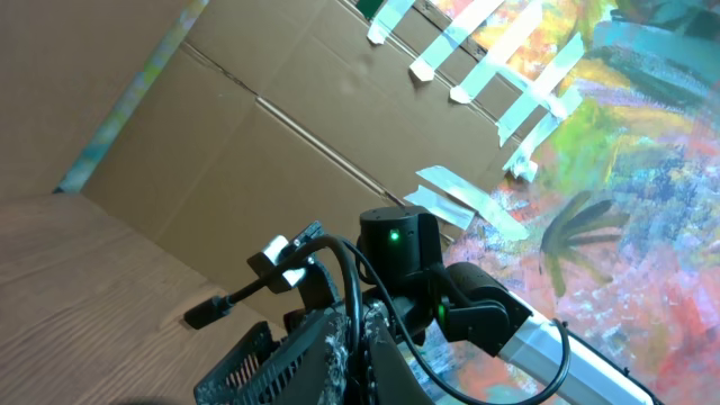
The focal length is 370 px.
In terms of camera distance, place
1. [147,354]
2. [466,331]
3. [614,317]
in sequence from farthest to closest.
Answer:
1. [614,317]
2. [147,354]
3. [466,331]

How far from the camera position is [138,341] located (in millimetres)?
607

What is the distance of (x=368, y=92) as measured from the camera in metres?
0.89

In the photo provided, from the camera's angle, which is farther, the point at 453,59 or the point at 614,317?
the point at 614,317

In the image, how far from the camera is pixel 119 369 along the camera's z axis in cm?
54.0

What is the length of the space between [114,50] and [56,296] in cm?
45.9

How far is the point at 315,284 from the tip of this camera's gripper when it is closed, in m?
0.21

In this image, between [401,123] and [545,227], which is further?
[545,227]

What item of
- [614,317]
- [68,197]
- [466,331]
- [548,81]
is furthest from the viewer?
[614,317]

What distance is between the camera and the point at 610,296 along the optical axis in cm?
100.9

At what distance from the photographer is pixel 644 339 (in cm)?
103.3

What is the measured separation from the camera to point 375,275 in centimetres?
32.5

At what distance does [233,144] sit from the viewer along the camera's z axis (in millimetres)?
885

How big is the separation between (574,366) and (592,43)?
870 millimetres

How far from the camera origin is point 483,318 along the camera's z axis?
12.51 inches

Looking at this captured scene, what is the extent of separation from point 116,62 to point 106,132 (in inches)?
7.61

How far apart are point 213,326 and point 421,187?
22.61 inches

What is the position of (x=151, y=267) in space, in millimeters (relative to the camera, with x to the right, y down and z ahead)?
(-465, 142, 804)

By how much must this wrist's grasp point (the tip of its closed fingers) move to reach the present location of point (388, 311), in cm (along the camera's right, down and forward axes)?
(2.5, 6.0, 22.2)

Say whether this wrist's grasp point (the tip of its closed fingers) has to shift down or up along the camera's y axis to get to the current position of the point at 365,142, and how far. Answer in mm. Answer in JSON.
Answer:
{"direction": "up", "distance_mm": 184}

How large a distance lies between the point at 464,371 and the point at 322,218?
592mm

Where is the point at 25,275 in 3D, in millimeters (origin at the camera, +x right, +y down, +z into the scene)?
(-533, 114, 574)

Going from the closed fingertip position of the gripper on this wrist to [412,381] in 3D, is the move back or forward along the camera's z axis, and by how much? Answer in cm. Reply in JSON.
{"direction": "back", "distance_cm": 3.5}

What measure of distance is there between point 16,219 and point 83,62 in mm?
312

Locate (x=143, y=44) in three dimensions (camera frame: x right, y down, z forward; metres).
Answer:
(-0.459, -0.334, 0.763)

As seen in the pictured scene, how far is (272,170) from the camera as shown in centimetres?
89.8

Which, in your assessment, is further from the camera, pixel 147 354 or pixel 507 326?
pixel 147 354
